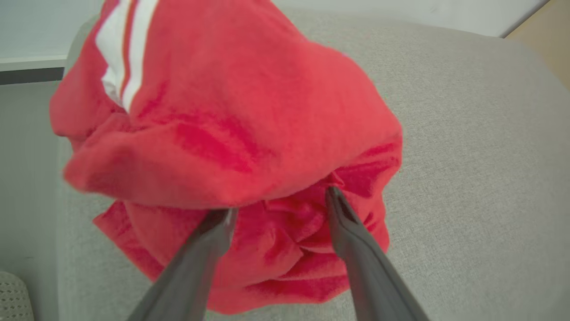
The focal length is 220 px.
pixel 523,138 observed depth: 25.9 centimetres
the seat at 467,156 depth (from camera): 22.4 centimetres
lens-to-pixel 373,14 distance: 56.3 centimetres
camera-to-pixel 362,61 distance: 24.8 centimetres
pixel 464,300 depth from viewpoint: 17.0 centimetres
